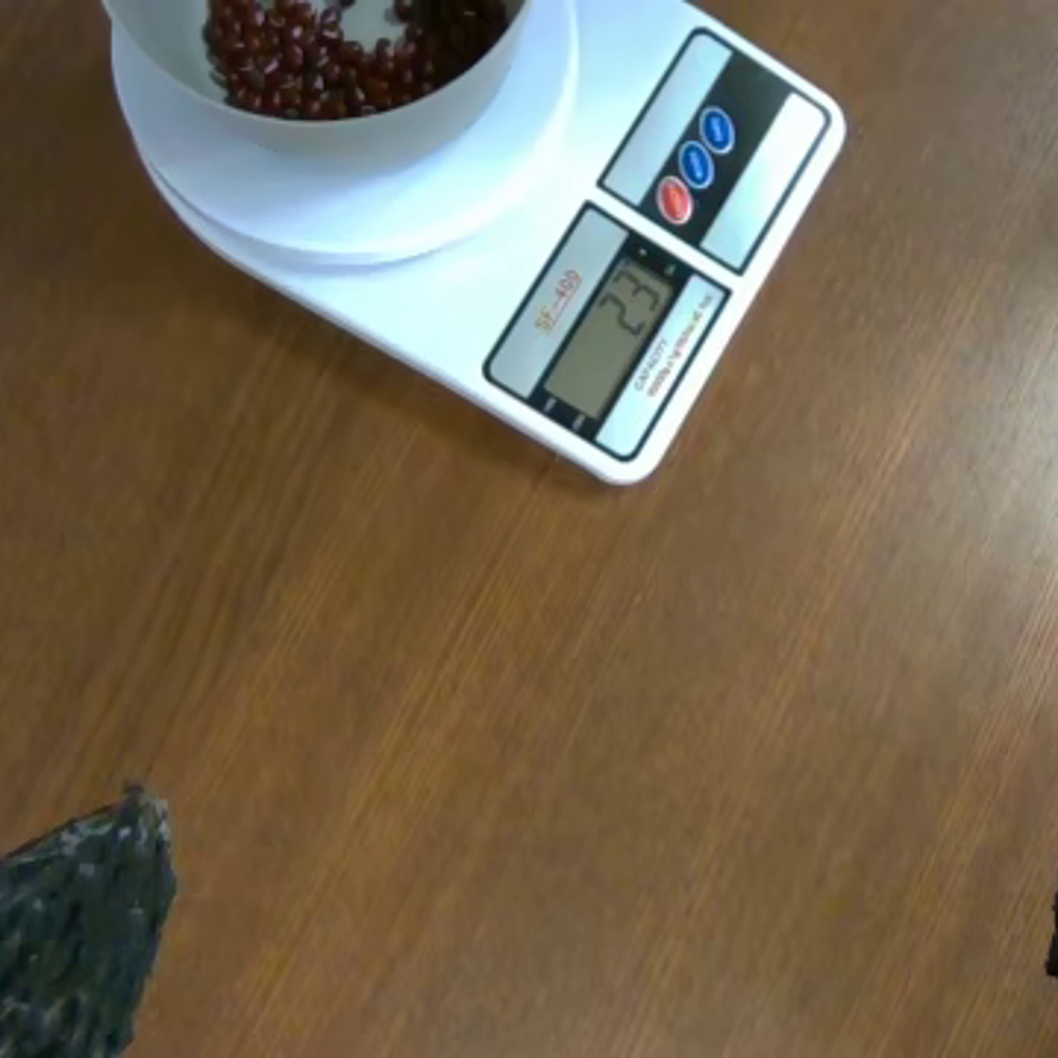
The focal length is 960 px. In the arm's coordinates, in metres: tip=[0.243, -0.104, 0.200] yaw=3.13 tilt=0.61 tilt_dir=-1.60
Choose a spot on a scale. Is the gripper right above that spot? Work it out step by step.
Scale: at (548, 260)
Where the gripper would land: (616, 741)
Offset right in the picture ≈ -0.024 m
Offset up in the picture ≈ 0.151 m
Picture right, in the arm's axes = (cos(yaw), sin(yaw)) = (cos(3.13), sin(3.13)) = (-1.000, 0.012)
Picture up, in the arm's axes = (-sin(yaw), cos(yaw)) = (-0.012, -1.000)
Move = offset right * picture right + offset up * picture up = -0.024 * (-1.000, 0.012) + 0.151 * (-0.012, -1.000) = (0.022, -0.151) m
Goal = tip + move = (0.243, -0.104) + (0.022, -0.151) = (0.265, -0.255) m
Length of the move = sqrt(0.022^2 + (-0.151)^2) = 0.153 m
Lined up (within 0.02 m)? 0.153 >= 0.02, so no
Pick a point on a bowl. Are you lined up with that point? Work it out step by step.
Bowl: at (351, 133)
Where the gripper would land: (616, 741)
Offset right in the picture ≈ -0.071 m
Offset up in the picture ≈ 0.157 m
Picture right, in the arm's axes = (cos(yaw), sin(yaw)) = (cos(3.13), sin(3.13)) = (-1.000, 0.012)
Picture up, in the arm's axes = (-sin(yaw), cos(yaw)) = (-0.012, -1.000)
Move = offset right * picture right + offset up * picture up = -0.071 * (-1.000, 0.012) + 0.157 * (-0.012, -1.000) = (0.069, -0.158) m
Goal = tip + move = (0.243, -0.104) + (0.069, -0.158) = (0.312, -0.262) m
Length of the move = sqrt(0.069^2 + (-0.158)^2) = 0.172 m
Lined up (within 0.02 m)? 0.172 >= 0.02, so no
